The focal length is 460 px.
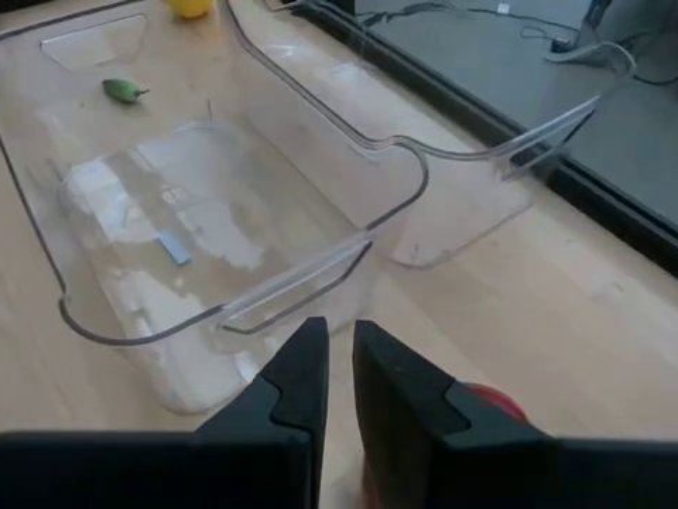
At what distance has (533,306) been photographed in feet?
1.00

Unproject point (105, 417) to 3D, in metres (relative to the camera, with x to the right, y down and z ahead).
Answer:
(-0.127, 0.088, 0.236)

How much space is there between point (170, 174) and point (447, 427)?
339 millimetres

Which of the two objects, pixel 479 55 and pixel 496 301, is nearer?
pixel 496 301

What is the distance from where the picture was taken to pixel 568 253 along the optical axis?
1.093ft

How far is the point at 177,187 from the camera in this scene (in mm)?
346

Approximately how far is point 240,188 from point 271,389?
297 mm

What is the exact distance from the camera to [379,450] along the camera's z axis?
84 mm

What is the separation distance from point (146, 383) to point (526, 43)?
2.56 metres

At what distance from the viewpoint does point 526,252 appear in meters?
0.33

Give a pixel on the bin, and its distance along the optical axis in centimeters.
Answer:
(212, 212), 33.2 centimeters

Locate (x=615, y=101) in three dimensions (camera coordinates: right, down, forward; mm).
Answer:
(1167, -651, 2039)

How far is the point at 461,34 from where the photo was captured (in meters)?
2.35

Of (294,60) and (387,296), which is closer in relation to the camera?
(387,296)

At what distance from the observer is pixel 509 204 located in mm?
358

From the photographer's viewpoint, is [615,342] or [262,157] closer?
[615,342]

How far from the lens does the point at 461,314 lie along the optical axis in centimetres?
29.6

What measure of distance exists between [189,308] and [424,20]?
100.13 inches
